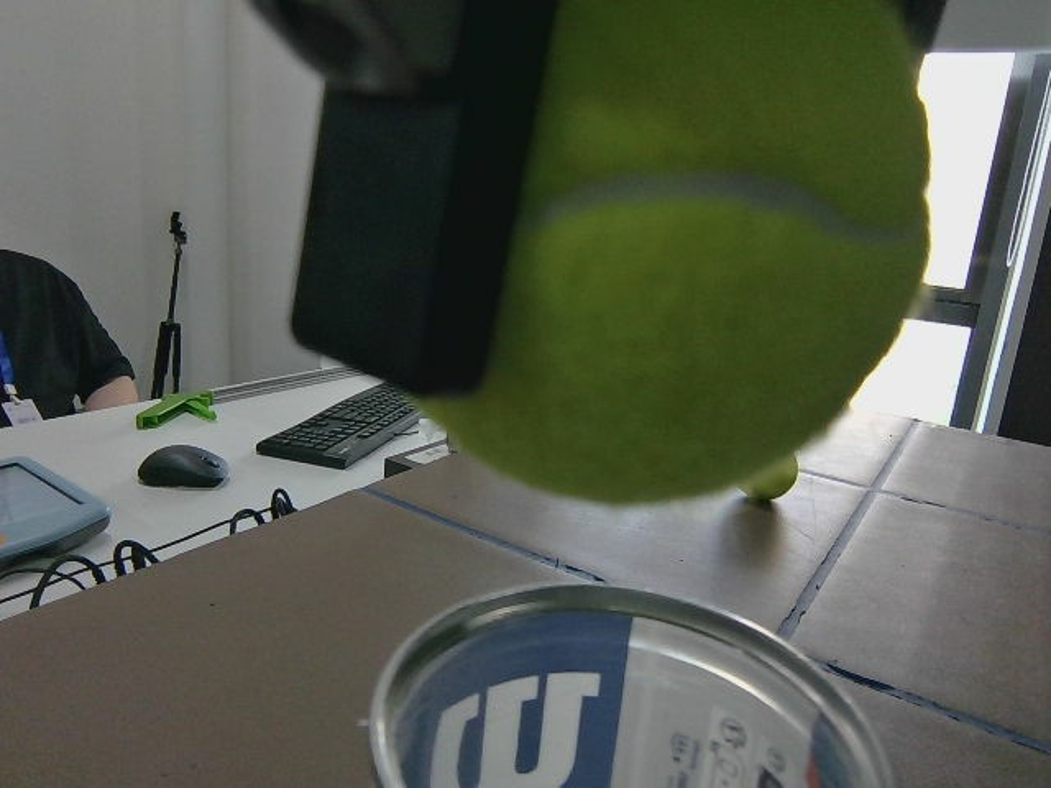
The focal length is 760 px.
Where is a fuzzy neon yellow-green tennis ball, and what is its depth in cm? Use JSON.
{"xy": [720, 253], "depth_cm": 9.7}
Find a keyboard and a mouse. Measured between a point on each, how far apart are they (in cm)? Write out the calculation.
Keyboard: pixel (337, 435), depth ≈ 114.3 cm
Mouse: pixel (173, 467), depth ≈ 95.9 cm
Offset across the image ≈ 16.4 cm
Depth offset = 114.3 - 95.9 = 18.4 cm
Total distance = sqrt(offset across the image^2 + depth offset^2) = sqrt(16.4^2 + 18.4^2) = 24.6 cm
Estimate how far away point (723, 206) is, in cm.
9.7
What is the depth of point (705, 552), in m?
0.668
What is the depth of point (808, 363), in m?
0.105
